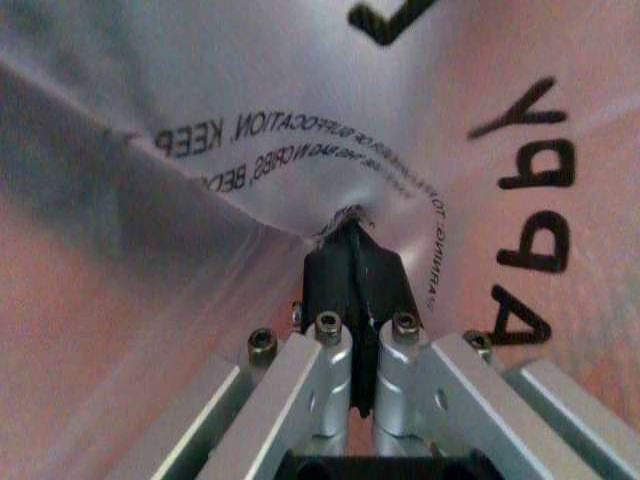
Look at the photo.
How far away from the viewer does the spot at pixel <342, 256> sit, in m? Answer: 0.119
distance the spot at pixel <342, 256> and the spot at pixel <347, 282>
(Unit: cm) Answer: 1.2
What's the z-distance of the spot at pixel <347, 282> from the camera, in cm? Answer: 10.9
